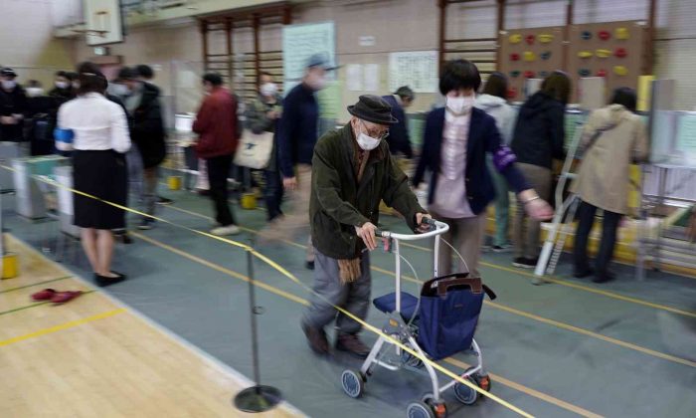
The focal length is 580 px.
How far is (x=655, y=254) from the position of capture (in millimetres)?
4293

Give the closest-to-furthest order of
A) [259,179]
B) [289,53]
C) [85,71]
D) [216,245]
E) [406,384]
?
[406,384], [85,71], [216,245], [259,179], [289,53]

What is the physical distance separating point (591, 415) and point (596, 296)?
1.56 meters

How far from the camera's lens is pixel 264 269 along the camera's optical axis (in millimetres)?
4340

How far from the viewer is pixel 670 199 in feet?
15.0

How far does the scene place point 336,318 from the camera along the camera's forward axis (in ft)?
9.81

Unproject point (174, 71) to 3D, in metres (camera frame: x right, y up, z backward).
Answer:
(-2.43, 1.93, -8.05)

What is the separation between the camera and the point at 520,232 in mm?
4484

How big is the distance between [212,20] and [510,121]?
727 cm

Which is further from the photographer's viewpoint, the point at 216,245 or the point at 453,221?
the point at 216,245

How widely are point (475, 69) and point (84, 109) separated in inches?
95.1

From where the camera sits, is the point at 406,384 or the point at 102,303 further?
the point at 102,303

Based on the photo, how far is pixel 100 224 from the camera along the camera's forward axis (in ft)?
12.8

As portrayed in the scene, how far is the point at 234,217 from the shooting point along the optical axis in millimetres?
5949

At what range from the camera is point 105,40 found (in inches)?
436

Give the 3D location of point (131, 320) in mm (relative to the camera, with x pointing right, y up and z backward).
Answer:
(-1305, -675, -3471)

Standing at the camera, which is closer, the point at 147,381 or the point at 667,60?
the point at 147,381

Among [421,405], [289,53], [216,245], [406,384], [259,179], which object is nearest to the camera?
[421,405]

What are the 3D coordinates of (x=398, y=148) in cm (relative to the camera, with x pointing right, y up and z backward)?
(36, 44, -418)

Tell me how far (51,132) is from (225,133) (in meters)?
2.32

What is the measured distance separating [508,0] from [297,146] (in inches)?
154

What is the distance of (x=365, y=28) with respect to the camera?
8.12 meters

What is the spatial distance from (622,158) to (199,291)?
3.01 metres
